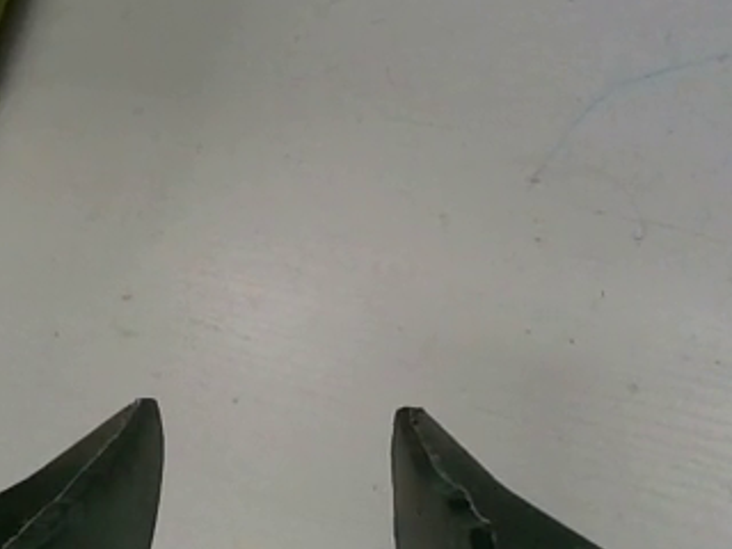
[INFO] the point at column 534, row 236 camera distance: 30.2 cm.
[INFO] estimated 3D distance, the point at column 520, row 415 to the point at column 412, row 291: 5.8 cm.
[INFO] Distance (the point at column 58, row 417, the point at column 534, row 236): 20.3 cm.
[INFO] the point at column 646, row 293 depth (from camera): 28.2 cm.
[INFO] sensor-to-point at column 520, row 415 distance: 28.5 cm.
[INFO] the point at column 67, row 426 distance to camera: 35.6 cm.
[INFO] measured distance the point at column 67, row 426 to the point at column 646, row 293: 22.8 cm.
